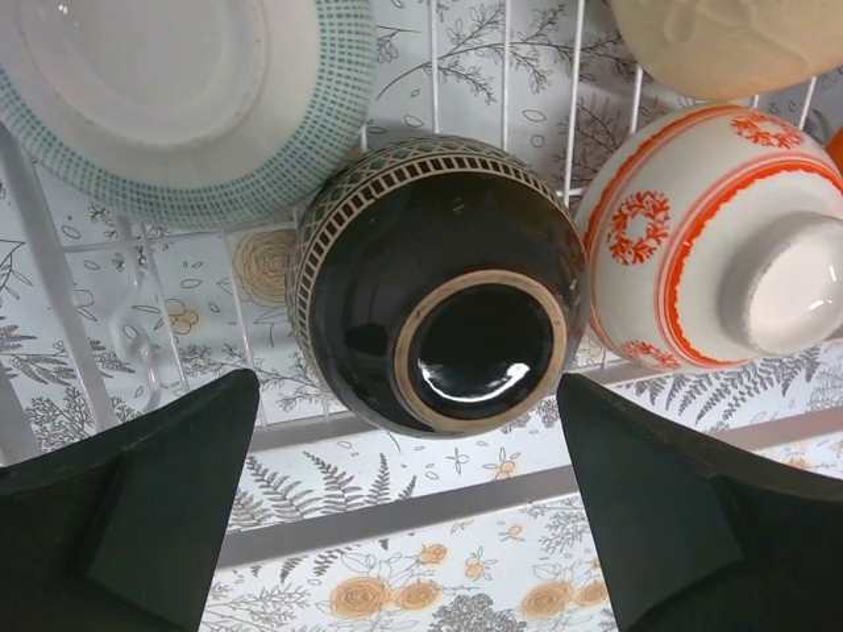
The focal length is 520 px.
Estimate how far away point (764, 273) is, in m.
0.161
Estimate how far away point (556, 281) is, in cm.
14.9
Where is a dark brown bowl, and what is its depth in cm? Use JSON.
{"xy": [441, 282], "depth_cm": 13.7}
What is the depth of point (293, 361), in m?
0.258
